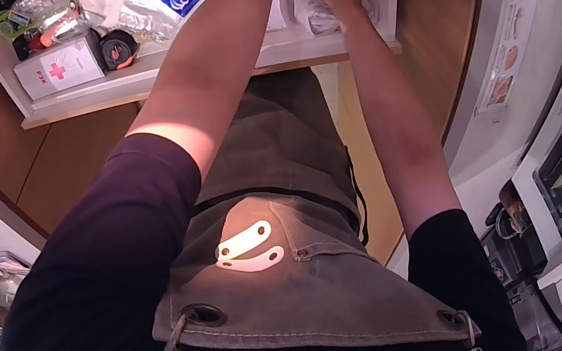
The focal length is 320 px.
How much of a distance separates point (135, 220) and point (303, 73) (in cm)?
52.9

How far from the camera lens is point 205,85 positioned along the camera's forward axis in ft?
0.842

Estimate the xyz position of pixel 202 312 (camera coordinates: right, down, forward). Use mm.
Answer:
(-45, 84, 174)

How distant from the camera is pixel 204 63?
258 millimetres

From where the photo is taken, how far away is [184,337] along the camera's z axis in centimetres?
14.9

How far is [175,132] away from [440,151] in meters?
0.293

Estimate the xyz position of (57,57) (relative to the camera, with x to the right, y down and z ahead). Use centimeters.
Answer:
(-46.3, -23.5, 50.1)

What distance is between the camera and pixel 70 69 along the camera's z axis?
20.89 inches

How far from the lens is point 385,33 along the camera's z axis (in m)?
0.557

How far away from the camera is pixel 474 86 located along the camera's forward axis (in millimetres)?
374

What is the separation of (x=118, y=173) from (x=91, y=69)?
20.04 inches

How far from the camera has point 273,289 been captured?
221 mm

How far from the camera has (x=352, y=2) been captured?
400 mm

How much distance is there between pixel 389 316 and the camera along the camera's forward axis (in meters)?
0.193

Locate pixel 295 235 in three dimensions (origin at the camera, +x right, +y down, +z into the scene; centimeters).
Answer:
(1.4, 5.4, 27.9)

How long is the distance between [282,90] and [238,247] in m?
0.378
